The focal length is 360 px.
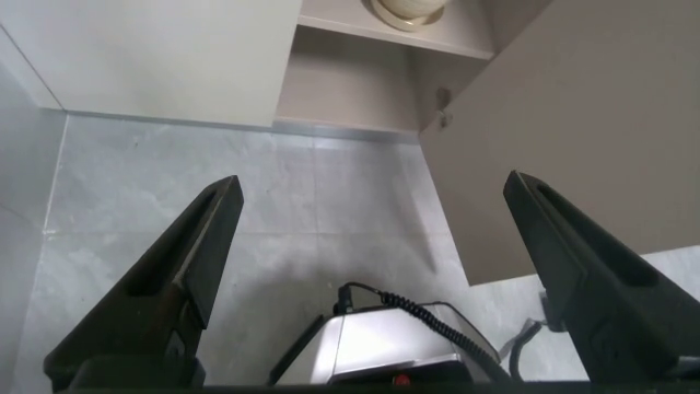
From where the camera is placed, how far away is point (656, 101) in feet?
1.43

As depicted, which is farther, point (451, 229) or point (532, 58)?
point (451, 229)

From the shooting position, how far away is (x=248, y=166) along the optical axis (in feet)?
2.80

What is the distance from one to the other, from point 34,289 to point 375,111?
0.77 metres

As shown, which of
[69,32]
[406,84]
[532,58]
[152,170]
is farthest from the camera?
[406,84]

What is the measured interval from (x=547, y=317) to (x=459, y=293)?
0.29 m

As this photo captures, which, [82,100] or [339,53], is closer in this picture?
[82,100]

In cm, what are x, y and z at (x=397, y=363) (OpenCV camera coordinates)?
(8.1, 26.8, 59.0)

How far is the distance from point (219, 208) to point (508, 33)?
26.57 inches

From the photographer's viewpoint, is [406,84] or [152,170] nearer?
[152,170]

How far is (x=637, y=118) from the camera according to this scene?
457 mm

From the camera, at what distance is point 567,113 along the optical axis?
54.2cm

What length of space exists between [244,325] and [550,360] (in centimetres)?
82.9

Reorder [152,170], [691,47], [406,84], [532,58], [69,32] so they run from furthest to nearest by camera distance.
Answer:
[406,84]
[152,170]
[532,58]
[69,32]
[691,47]

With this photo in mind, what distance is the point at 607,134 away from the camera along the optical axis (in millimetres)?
493

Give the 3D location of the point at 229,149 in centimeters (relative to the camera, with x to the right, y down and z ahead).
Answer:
(-28.4, -12.7, 84.8)

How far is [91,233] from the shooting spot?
702 mm

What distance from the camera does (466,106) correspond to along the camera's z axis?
2.432ft

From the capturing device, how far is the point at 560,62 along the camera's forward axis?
53.9 centimetres

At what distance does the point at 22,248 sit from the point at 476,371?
822mm

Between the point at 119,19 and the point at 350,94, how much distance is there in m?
0.48

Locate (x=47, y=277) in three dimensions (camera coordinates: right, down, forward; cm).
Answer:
(-56.1, 13.9, 65.7)

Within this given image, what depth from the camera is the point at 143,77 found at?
1.944 ft
